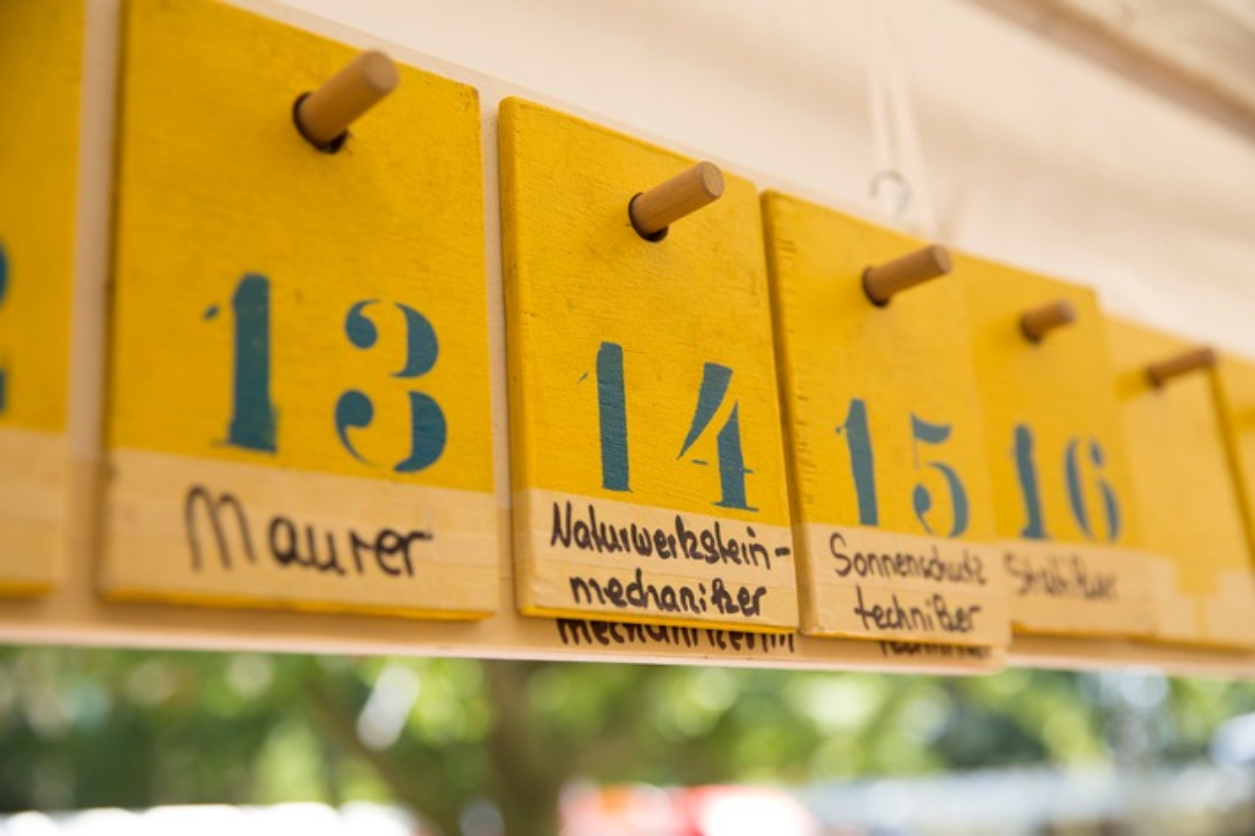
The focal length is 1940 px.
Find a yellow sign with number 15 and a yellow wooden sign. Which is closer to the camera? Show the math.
Yellow sign with number 15: at (881, 440), depth ~ 59.6 cm
Yellow wooden sign: at (638, 391), depth ~ 53.4 cm
Compare the depths: 53.4 < 59.6
Closer to the camera: yellow wooden sign
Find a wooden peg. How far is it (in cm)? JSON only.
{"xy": [345, 99], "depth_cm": 47.6}
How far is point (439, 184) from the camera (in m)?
0.518
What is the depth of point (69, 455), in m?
0.441
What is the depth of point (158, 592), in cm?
43.5
